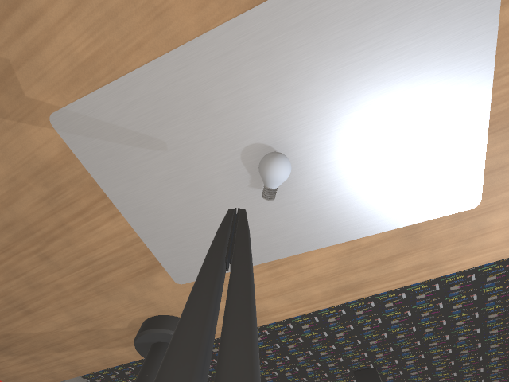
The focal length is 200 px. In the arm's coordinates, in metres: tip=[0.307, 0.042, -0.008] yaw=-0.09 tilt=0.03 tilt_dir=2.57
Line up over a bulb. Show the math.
Bulb: pixel (273, 173)
Going straight down, the gripper lands at: (246, 168)
Gap right in the picture ≈ 0.023 m
Gap up in the picture ≈ 0.007 m (as if seen from straight overhead; perspective puts the point's pixel below the landing spot)
Picture right, in the arm's axes = (cos(yaw), sin(yaw)) = (cos(-0.09), sin(-0.09)) = (0.996, -0.090)
Picture up, in the arm's axes = (-sin(yaw), cos(yaw)) = (0.090, 0.996)
Move = gap right × picture right + gap up × picture up = 0.023 × (0.996, -0.090) + 0.007 × (0.090, 0.996) = (0.024, 0.005) m
Target = tip + move = (0.307, 0.042) + (0.024, 0.005) = (0.331, 0.047) m
Distance to move = √(0.024² + 0.005²) = 0.025 m
Lined up already (within 0.02 m)? 0.025 ≥ 0.02, so no
